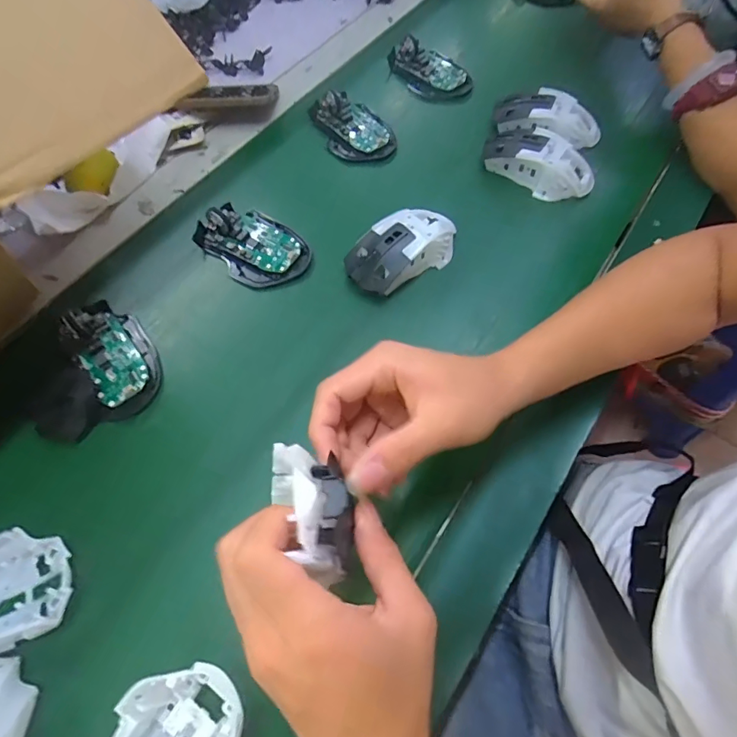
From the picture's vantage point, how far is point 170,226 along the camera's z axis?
46.3 centimetres

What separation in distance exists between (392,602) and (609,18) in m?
0.629

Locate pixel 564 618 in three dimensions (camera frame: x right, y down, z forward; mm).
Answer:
(167, 212, 405)

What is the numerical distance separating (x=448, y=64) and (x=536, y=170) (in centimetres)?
21.2

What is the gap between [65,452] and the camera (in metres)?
0.365

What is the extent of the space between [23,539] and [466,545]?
296 mm

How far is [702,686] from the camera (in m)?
0.300

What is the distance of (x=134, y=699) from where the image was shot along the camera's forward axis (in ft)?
0.871

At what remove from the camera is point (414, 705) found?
20.1 cm

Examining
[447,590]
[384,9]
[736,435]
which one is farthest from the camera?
[736,435]

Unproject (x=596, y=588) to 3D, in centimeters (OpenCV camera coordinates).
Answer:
(19.0, 18.2, 39.2)

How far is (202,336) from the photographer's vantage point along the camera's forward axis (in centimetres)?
40.5

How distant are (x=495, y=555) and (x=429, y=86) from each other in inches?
20.48

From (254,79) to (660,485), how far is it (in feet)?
2.133

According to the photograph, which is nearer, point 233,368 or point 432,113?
point 233,368

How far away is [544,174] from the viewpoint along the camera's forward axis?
1.465ft

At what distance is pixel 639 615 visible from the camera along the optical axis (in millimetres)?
352

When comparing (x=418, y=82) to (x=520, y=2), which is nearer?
(x=418, y=82)

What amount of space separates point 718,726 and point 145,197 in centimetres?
62.7

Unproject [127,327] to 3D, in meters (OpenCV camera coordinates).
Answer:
(-0.213, -0.037, 0.408)

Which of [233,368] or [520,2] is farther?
[520,2]

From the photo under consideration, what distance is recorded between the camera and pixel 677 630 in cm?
32.3

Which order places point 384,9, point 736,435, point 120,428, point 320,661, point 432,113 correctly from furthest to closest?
1. point 736,435
2. point 384,9
3. point 432,113
4. point 120,428
5. point 320,661
